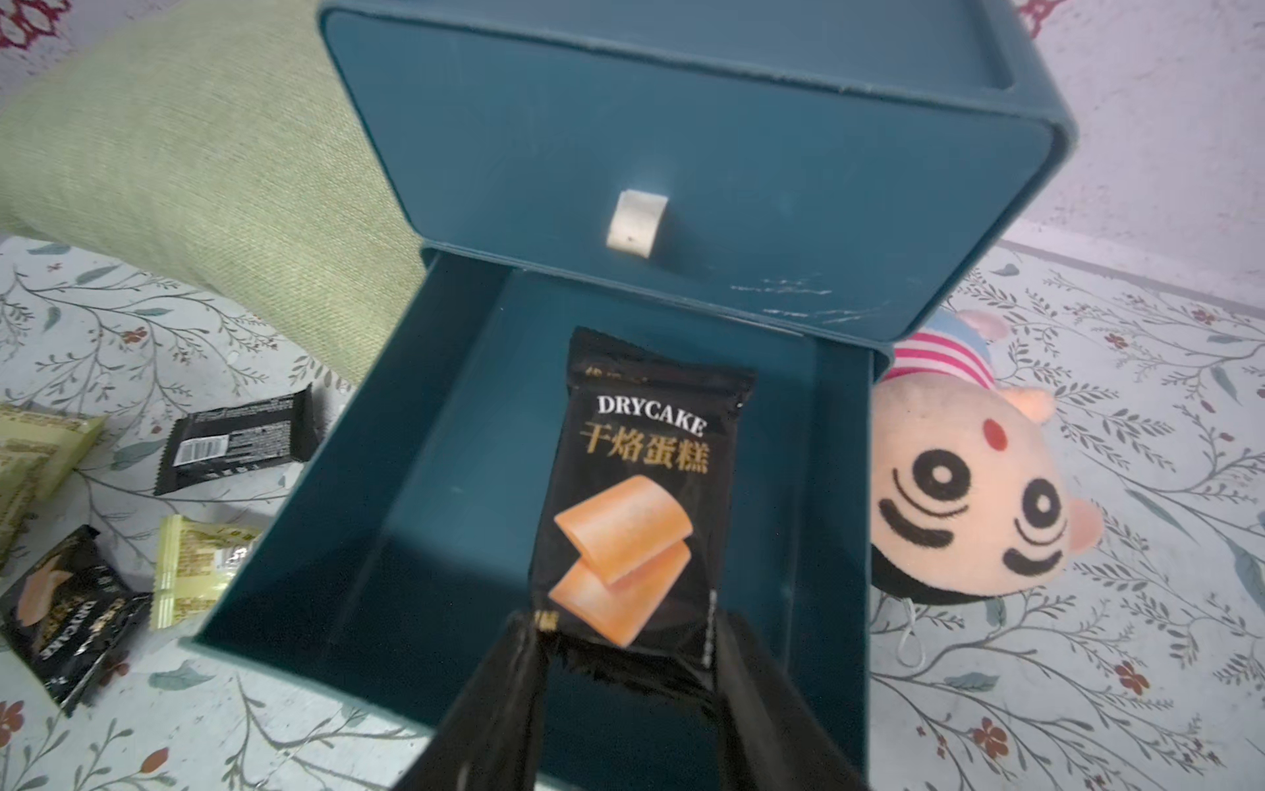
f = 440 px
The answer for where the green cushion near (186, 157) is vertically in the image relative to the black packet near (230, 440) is up.
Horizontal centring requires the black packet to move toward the right.
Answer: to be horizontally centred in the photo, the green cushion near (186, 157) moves right.
